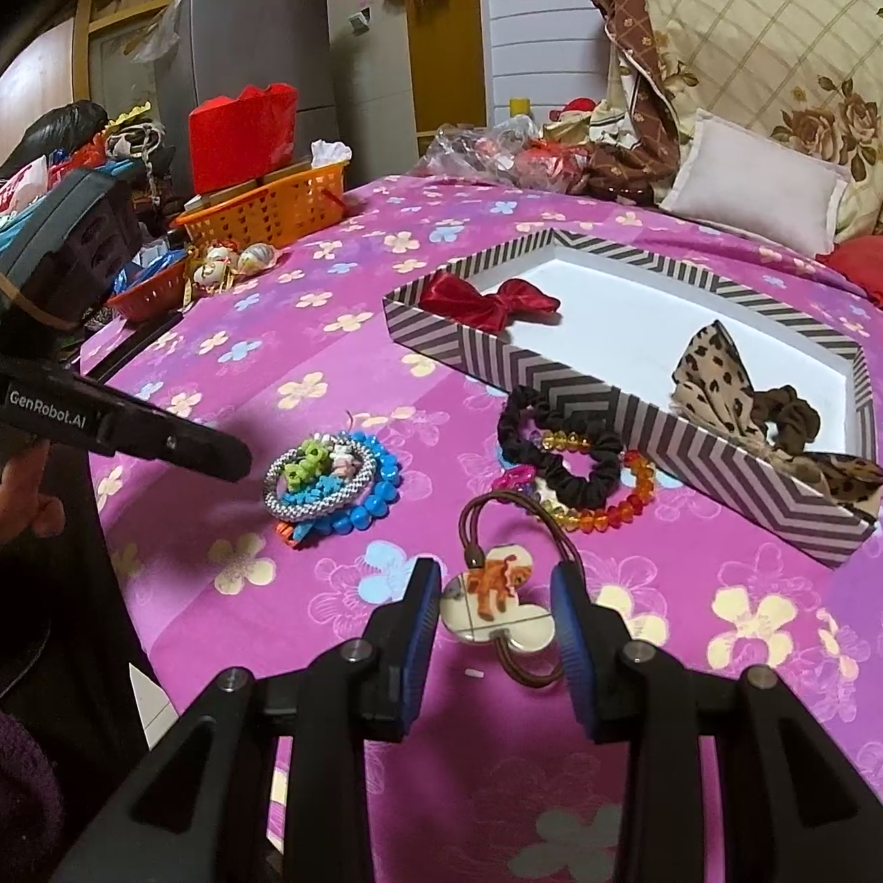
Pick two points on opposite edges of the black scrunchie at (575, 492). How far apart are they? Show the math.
True span ≈ 6.4 cm
Opposite edges: (497, 425), (619, 479)
Apparent span = √((619 − 497)² + (479 − 425)²) = 133 px
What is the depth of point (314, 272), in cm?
43.6
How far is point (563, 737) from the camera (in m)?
0.12
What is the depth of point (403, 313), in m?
0.26
